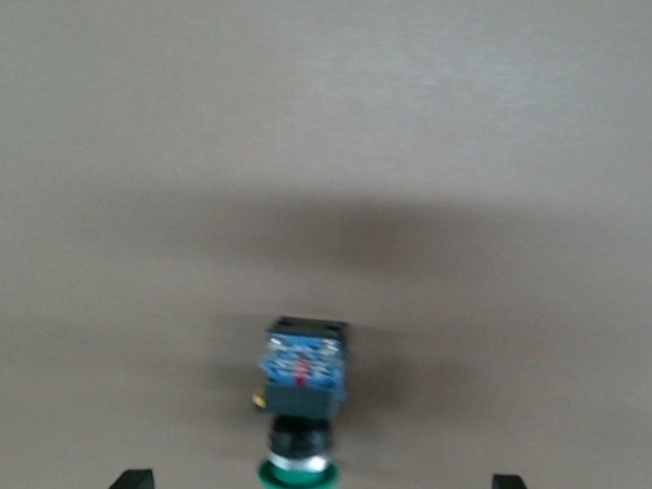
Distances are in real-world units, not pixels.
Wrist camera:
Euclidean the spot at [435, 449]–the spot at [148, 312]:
15.9 cm
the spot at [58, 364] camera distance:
29.9 cm
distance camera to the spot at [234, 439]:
29.3 cm
